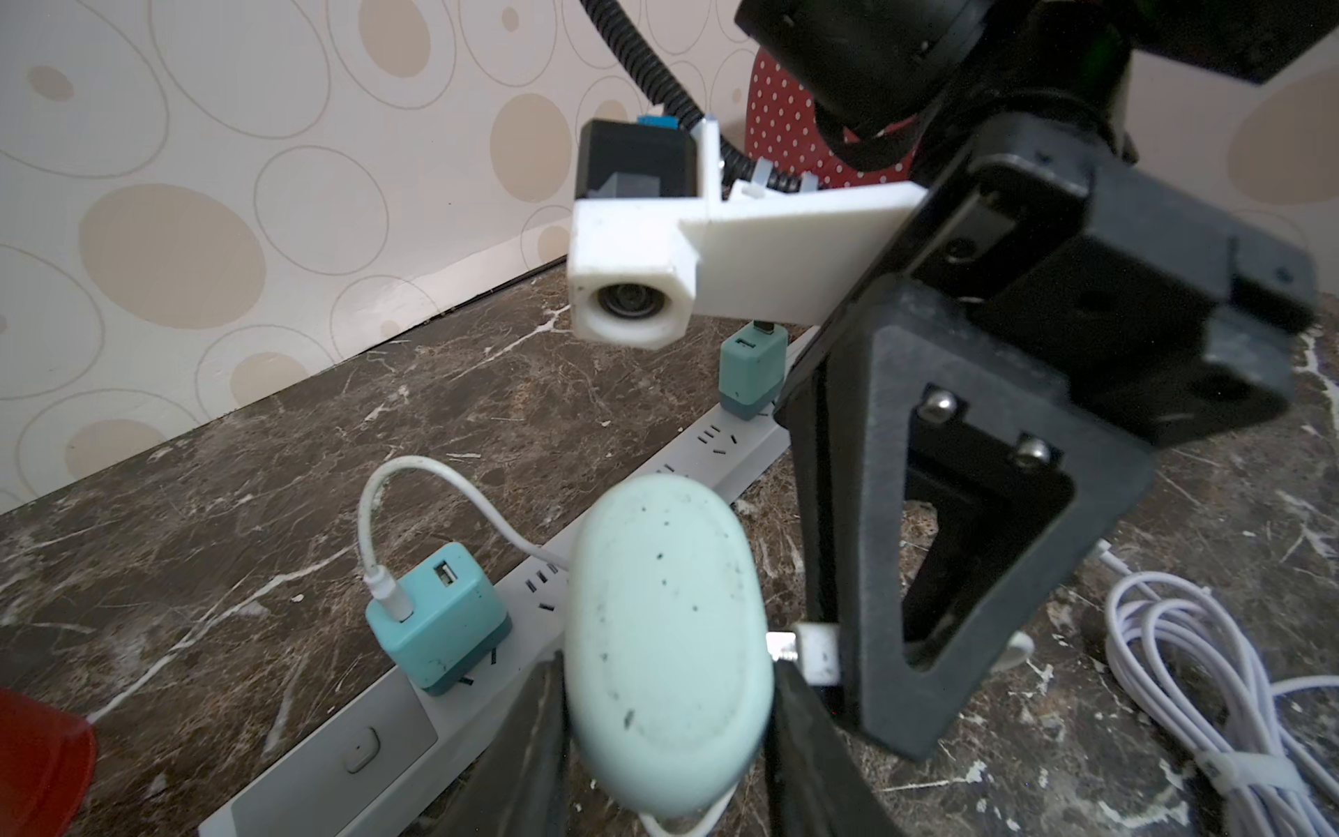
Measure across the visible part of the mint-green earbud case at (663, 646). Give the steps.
True size ≈ 3.6 cm
Edges: (564, 658), (764, 634)
Apparent size = sqrt((764 - 564)^2 + (658 - 634)^2) = 201 px
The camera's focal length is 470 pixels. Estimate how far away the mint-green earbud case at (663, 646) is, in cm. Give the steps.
Depth = focal length * true size / apparent size = 470 * 3.6 / 201 = 8.4 cm
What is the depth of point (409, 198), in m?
0.475
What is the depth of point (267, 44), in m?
0.360
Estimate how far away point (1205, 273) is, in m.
0.080
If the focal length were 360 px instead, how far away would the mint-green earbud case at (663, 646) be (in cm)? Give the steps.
Depth = focal length * true size / apparent size = 360 * 3.6 / 201 = 6.4 cm
